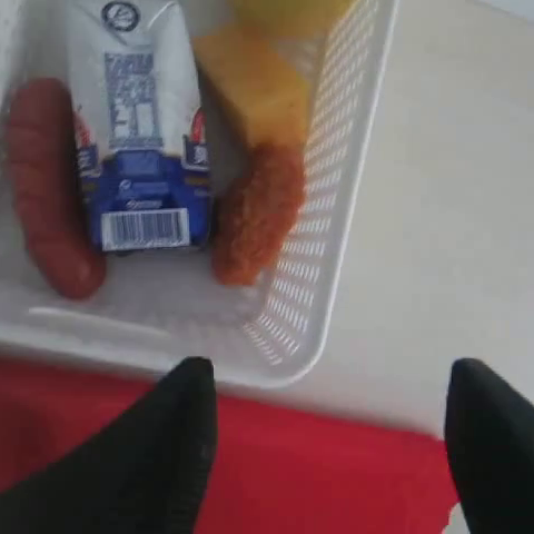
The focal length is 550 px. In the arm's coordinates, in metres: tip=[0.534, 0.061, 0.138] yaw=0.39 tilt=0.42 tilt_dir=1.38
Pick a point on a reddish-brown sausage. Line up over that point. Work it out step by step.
Reddish-brown sausage: at (40, 128)
Going straight down, the gripper lands at: (251, 310)
Offset right in the picture ≈ -0.088 m
Offset up in the picture ≈ 0.078 m
Picture right, in the arm's axes = (cos(yaw), sin(yaw)) = (cos(0.39), sin(0.39)) = (0.925, 0.380)
Picture up, in the arm's axes = (-sin(yaw), cos(yaw)) = (-0.380, 0.925)
Move = offset right × picture right + offset up × picture up = -0.088 × (0.925, 0.380) + 0.078 × (-0.380, 0.925) = (-0.111, 0.039) m
New position = tip + move = (0.534, 0.061) + (-0.111, 0.039) = (0.423, 0.100) m
Distance to move = √((-0.111)² + 0.039²) = 0.118 m
Lined up already (within 0.02 m)? 0.118 ≥ 0.02, so no
